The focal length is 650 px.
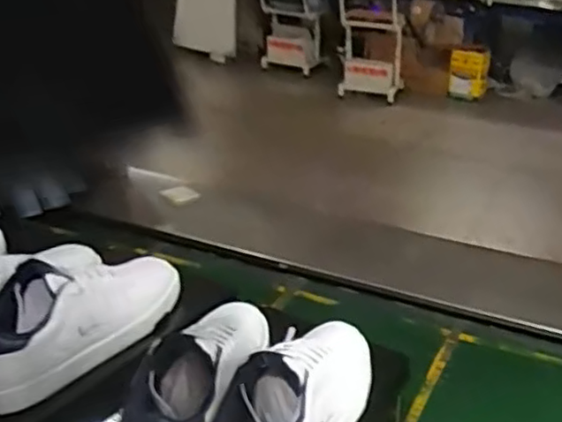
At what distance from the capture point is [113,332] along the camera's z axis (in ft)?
2.638

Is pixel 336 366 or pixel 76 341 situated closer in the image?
pixel 336 366

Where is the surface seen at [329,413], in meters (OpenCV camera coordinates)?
(0.049, 0.202, 0.629)

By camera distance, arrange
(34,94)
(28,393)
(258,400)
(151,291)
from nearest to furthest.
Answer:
(34,94)
(258,400)
(28,393)
(151,291)

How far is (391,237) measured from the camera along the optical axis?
1.234m

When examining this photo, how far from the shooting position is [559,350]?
37.64 inches

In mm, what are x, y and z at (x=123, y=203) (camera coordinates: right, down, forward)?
(-299, -7, 1400)

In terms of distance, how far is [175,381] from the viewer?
0.664 metres

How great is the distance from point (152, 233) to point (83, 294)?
525 mm

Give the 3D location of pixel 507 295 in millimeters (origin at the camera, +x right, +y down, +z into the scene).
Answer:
(427, 160, 1152)

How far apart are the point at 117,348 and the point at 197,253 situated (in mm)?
447

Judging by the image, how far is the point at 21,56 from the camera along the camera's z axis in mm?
360

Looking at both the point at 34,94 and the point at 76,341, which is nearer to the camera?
the point at 34,94

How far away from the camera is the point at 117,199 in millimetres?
1397

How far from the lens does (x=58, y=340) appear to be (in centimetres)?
75.1

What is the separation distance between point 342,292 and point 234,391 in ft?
1.771

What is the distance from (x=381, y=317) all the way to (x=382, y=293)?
6.9 centimetres

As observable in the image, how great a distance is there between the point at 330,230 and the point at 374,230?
3.36 inches

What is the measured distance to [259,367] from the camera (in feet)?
2.027

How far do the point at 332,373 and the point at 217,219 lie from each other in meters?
0.729

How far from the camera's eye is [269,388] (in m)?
0.621

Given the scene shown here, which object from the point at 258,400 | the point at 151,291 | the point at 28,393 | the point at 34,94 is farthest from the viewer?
the point at 151,291
